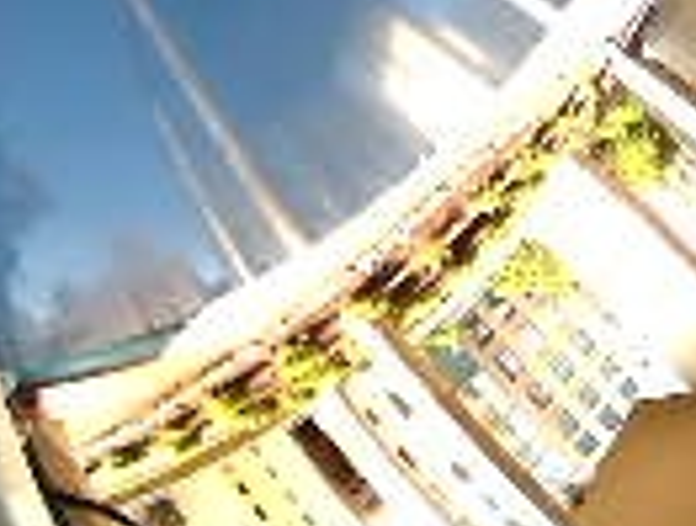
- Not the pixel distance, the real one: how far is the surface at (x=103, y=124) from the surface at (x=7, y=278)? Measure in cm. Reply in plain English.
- Approximately 9.7 centimetres.
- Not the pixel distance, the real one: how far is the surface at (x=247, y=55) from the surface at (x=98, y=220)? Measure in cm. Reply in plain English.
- Approximately 9.6 centimetres.
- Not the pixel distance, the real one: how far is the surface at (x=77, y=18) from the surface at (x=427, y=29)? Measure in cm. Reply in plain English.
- Approximately 18.8 centimetres.
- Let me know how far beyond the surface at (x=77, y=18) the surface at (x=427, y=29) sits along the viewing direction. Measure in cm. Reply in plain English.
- It's 12.6 centimetres farther away.
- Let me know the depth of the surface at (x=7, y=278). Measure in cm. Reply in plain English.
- Looks like 14.9 centimetres.
